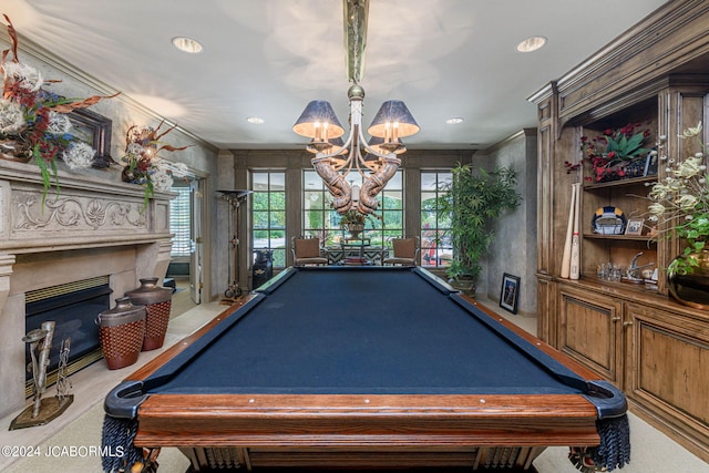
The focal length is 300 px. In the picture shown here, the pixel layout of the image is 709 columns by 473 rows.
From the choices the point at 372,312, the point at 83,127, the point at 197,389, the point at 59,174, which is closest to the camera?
the point at 197,389

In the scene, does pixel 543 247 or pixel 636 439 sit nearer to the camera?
pixel 636 439

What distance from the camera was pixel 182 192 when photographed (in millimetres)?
6695

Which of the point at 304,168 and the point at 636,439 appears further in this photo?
the point at 304,168

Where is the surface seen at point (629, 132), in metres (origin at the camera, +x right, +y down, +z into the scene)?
(2.21, -0.84, 2.42)

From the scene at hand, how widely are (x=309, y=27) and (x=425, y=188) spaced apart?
3826 millimetres

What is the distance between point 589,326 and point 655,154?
4.31ft

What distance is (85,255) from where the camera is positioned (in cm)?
263

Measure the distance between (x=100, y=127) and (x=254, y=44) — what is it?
1.67 metres

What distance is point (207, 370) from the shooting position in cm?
97

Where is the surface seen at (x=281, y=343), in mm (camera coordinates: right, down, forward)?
(-287, 425, 1189)

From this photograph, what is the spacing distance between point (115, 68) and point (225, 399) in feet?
9.51

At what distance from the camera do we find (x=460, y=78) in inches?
102

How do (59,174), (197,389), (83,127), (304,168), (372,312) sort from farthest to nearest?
(304,168) → (83,127) → (59,174) → (372,312) → (197,389)

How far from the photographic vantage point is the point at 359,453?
94cm

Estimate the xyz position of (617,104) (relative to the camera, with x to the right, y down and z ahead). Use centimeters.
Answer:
(195, -98, 223)

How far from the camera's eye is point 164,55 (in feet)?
7.38

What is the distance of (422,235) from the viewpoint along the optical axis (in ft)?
17.6

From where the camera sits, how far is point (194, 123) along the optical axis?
3.76 m

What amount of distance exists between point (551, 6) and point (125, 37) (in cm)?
268

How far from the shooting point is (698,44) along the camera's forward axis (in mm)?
1628

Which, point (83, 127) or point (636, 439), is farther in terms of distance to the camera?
point (83, 127)

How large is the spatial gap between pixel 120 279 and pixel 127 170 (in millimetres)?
1098
